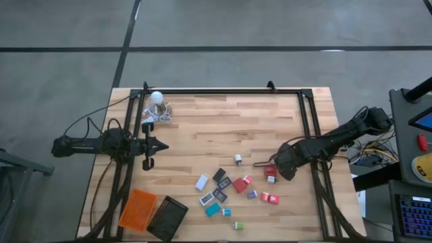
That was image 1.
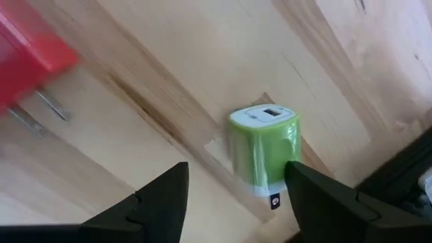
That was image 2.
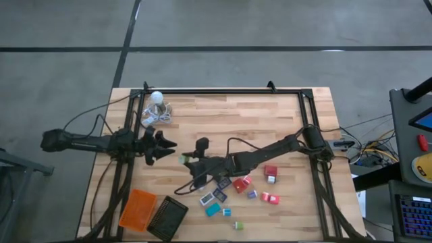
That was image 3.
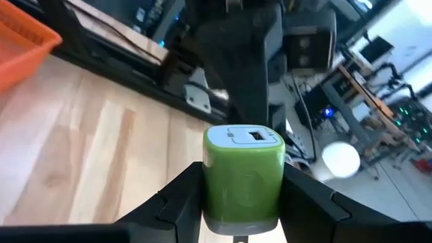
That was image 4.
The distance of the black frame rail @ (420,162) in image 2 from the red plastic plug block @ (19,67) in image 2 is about 202 millimetres.
